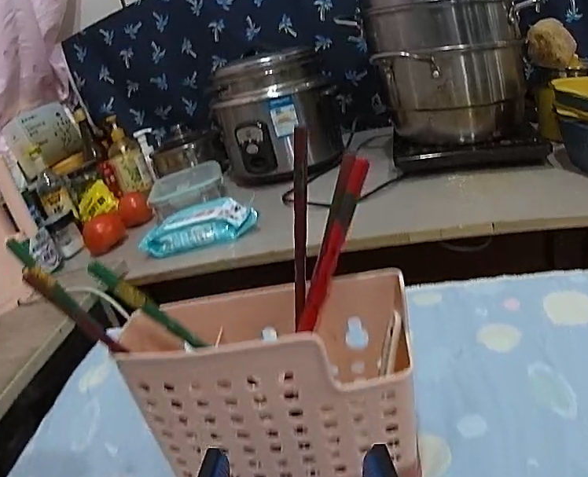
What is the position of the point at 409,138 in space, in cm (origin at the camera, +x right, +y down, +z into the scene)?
(20.8, -18.9, 87.1)

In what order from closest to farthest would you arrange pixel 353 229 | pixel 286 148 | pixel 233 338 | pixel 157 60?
1. pixel 233 338
2. pixel 353 229
3. pixel 286 148
4. pixel 157 60

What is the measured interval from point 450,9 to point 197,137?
0.679 m

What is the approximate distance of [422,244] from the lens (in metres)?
0.700

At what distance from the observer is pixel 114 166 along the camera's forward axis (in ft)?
3.685

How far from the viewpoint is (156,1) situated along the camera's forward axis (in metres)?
1.125

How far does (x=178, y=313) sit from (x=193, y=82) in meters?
1.032

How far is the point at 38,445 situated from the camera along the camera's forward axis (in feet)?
1.425

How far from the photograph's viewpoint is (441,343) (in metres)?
0.445

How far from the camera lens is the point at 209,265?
2.362ft

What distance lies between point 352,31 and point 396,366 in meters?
0.976

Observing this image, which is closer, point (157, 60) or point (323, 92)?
point (323, 92)

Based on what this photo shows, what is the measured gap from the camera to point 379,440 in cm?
29.1

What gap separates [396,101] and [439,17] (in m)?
0.179

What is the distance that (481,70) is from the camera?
742 millimetres

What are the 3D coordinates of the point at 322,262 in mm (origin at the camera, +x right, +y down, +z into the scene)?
(17, 14, 285)

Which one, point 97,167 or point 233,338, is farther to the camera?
point 97,167

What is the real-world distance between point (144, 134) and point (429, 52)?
786mm

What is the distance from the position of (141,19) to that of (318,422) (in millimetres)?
1194

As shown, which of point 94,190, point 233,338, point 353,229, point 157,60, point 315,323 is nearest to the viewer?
point 315,323

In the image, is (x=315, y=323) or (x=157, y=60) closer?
(x=315, y=323)

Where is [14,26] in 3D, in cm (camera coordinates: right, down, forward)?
(-68.2, -57.3, 99.9)

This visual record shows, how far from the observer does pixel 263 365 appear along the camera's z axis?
266 millimetres
